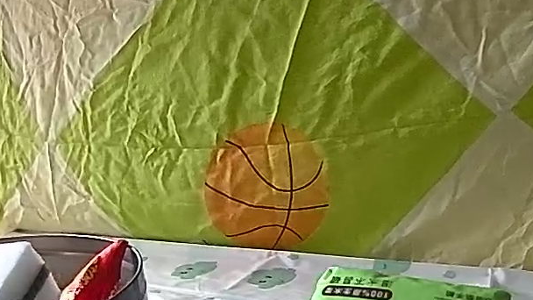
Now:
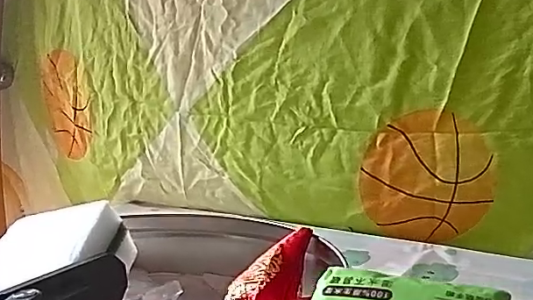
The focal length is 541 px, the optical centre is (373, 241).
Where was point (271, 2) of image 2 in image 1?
[120, 32]
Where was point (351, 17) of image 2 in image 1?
[188, 41]
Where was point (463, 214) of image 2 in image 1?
[302, 220]
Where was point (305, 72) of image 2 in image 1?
[151, 96]
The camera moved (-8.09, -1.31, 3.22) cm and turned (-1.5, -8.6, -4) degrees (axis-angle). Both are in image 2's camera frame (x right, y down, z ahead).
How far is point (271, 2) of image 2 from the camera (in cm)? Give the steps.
Match in image 1: (120, 32)
Lens distortion: too large to triangulate
Depth: about 55.2 cm
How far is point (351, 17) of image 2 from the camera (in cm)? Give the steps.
Match in image 1: (188, 41)
Lens distortion: too large to triangulate
Depth: about 52.6 cm
